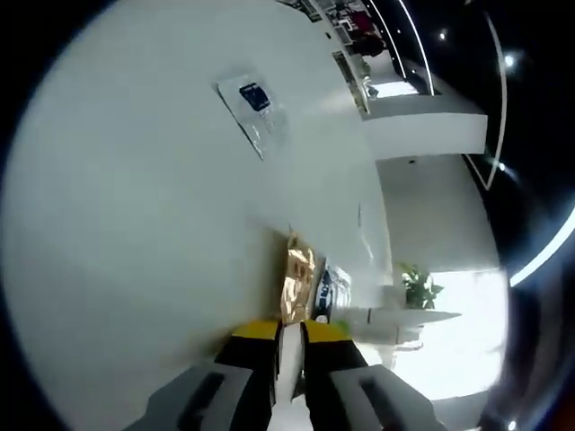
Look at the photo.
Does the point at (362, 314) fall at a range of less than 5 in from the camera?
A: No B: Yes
A
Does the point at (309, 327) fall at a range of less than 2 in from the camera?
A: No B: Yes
A
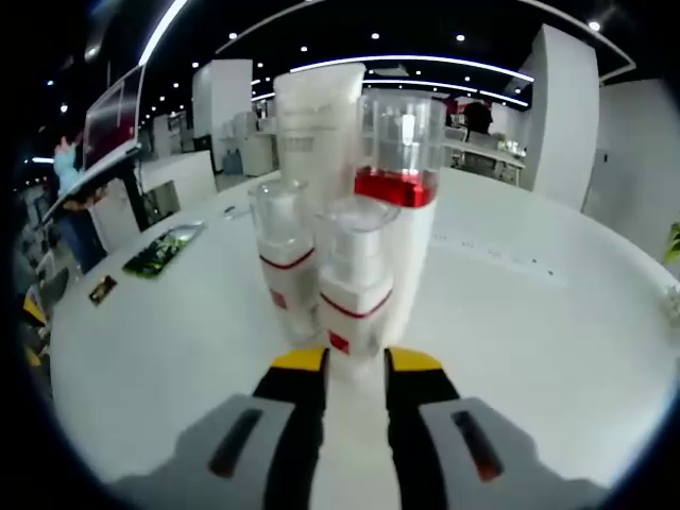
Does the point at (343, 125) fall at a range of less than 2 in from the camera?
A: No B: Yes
A
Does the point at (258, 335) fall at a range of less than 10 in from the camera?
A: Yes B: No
A
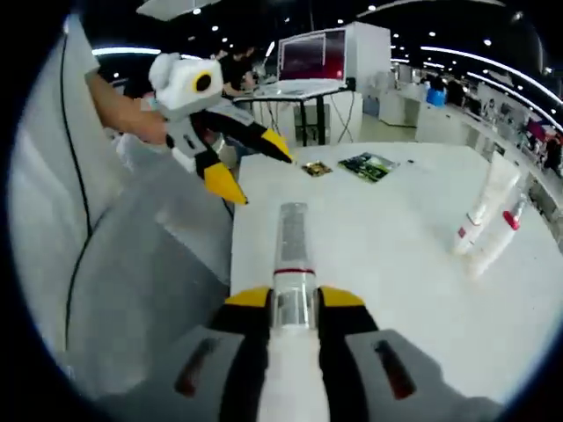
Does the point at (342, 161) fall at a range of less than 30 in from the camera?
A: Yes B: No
A
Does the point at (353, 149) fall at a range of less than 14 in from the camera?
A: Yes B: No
B
